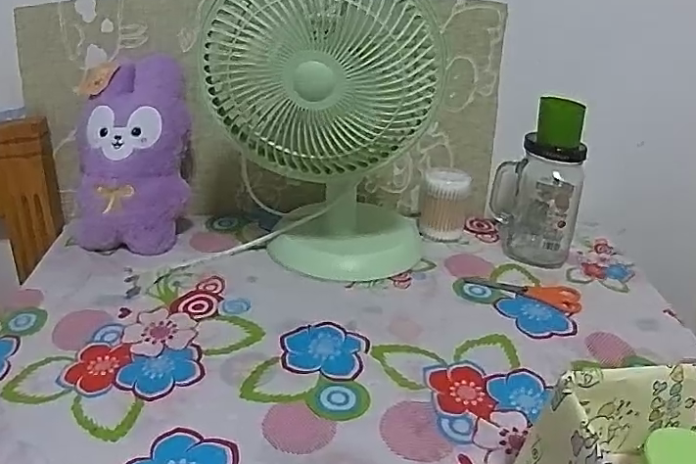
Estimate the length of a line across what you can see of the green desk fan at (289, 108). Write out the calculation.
Actual span ~ 19.9 cm
Edges: (205, 98), (425, 126)
Apparent span = sqrt((425 - 205)**2 + (126 - 98)**2) = 222 px
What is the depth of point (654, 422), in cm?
33.5
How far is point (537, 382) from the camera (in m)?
0.471
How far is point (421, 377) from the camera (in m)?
0.480
